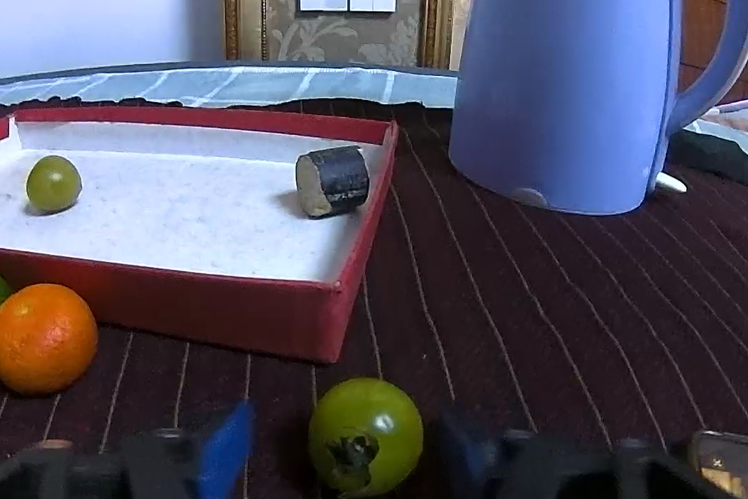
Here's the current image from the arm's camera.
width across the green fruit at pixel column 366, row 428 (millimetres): 31
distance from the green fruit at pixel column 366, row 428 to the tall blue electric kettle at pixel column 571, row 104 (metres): 0.239
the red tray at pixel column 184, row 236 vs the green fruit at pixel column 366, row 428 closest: green fruit
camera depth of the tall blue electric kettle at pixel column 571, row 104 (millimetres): 277
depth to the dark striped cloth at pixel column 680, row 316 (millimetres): 213
